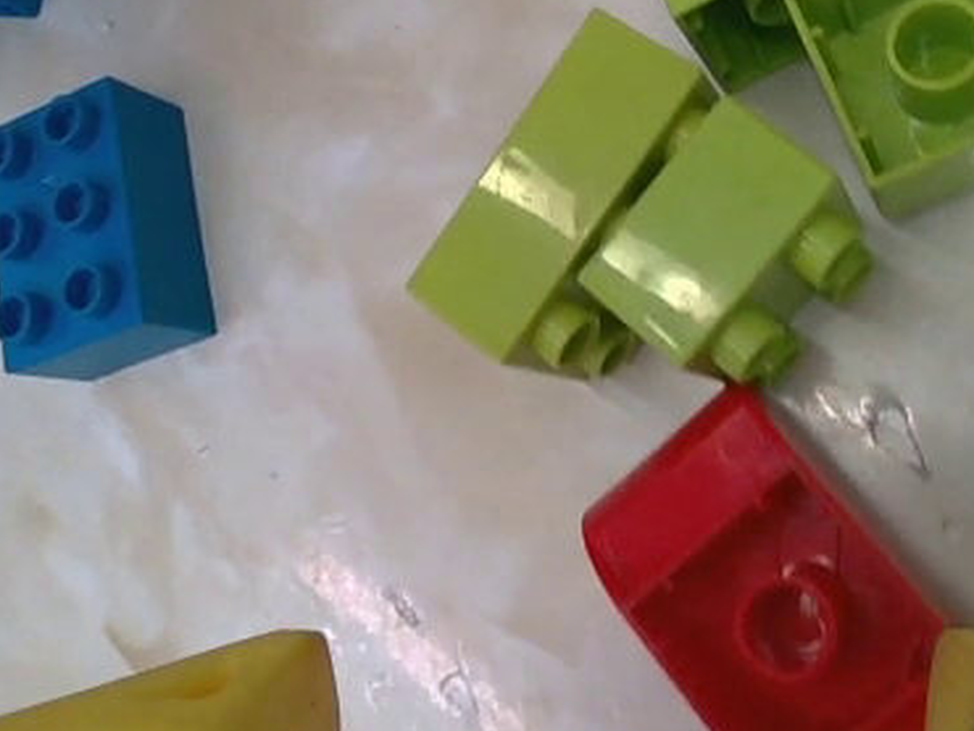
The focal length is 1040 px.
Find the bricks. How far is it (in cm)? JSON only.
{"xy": [96, 230], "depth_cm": 18.2}
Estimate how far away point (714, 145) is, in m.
0.134
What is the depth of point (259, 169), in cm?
19.6
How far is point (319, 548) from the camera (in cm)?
17.9
